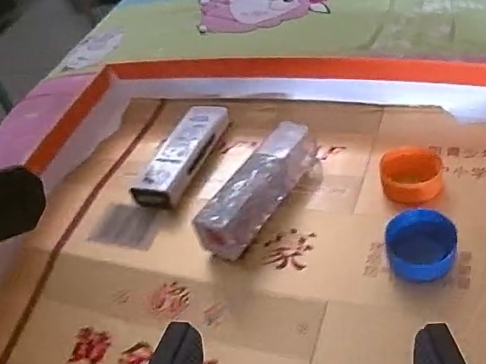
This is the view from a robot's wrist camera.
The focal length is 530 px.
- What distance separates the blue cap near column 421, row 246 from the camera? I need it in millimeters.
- 215 millimeters
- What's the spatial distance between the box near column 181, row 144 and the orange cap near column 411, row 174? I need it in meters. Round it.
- 0.13 meters
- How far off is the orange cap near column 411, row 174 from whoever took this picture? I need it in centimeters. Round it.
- 25 centimeters
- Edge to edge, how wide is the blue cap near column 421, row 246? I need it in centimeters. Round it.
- 3 centimeters
